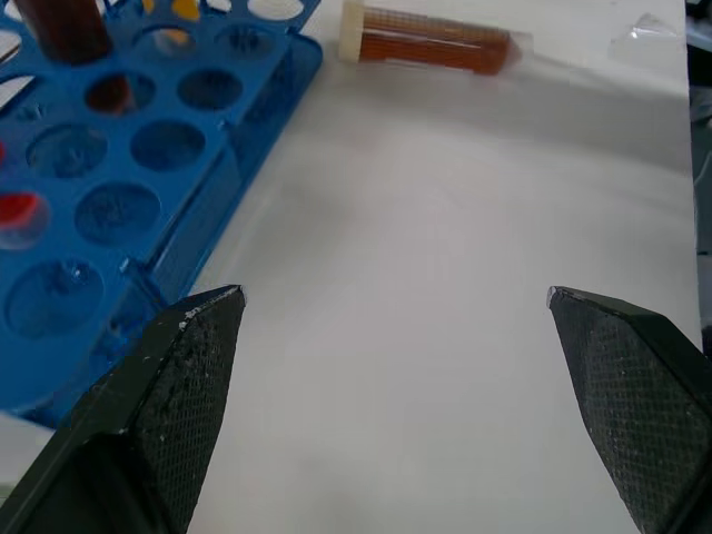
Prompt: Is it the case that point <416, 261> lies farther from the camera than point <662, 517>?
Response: yes

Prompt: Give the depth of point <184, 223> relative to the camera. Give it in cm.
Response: 17.1 centimeters

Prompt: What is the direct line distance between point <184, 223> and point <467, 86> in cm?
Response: 20.3 centimeters

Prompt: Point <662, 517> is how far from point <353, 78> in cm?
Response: 26.4 centimeters

